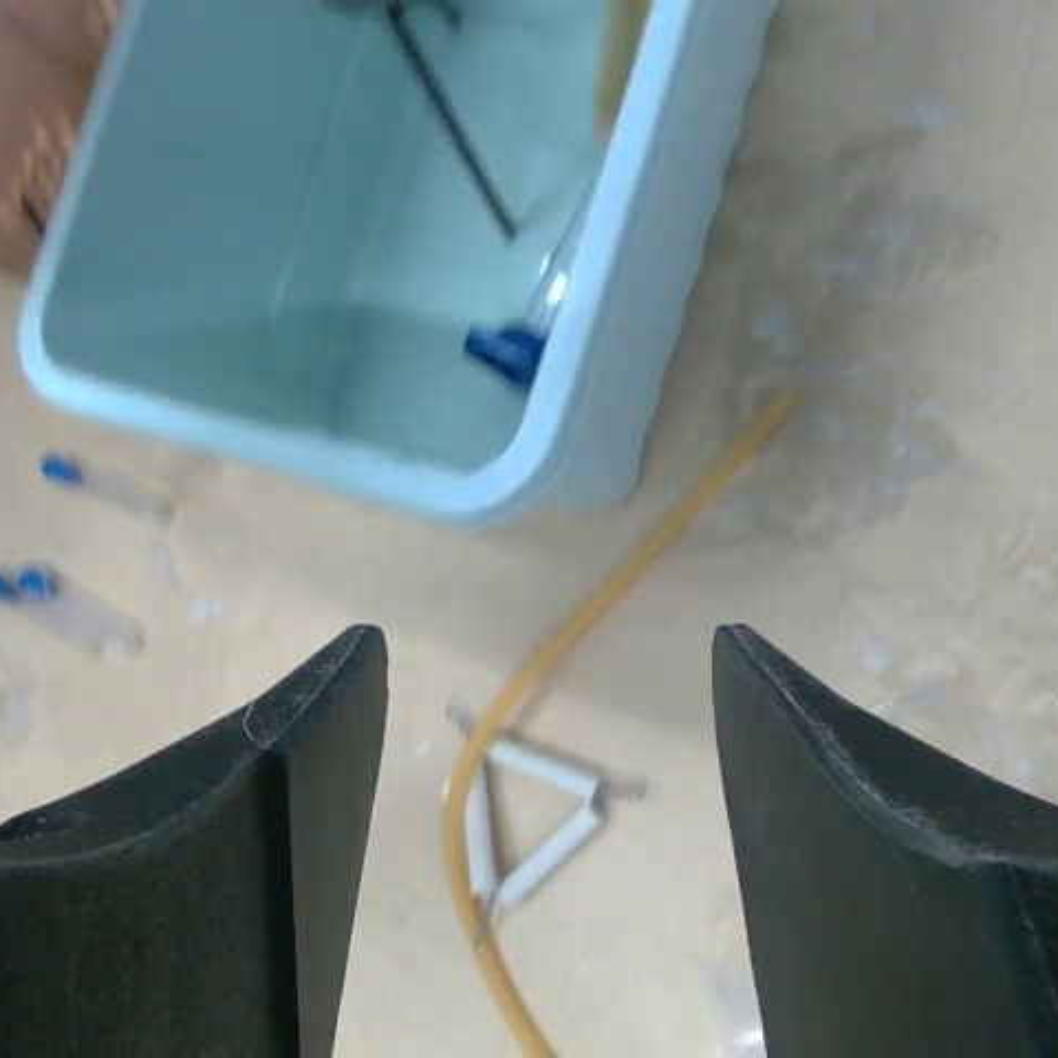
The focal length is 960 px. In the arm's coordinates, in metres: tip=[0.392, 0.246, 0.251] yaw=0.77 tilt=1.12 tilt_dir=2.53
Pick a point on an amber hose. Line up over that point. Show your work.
Amber hose: pixel (763, 428)
Where the gripper would land: (776, 693)
Offset right in the image: about 0.001 m
Offset up in the image: about 0.104 m
Image right, in the arm's axes = (cos(yaw), sin(yaw)) = (cos(0.77), sin(0.77)) = (0.718, 0.696)
Image up, in the arm's axes = (-sin(yaw), cos(yaw)) = (-0.696, 0.718)
Move = offset right * image right + offset up * image up = 0.001 * (0.718, 0.696) + 0.104 * (-0.696, 0.718) = (-0.072, 0.075) m
Goal = tip + move = (0.392, 0.246) + (-0.072, 0.075) = (0.320, 0.321) m
Length of the move = sqrt((-0.072)^2 + 0.075^2) = 0.104 m
Lined up already (within 0.02 m)? 0.104 >= 0.02, so no
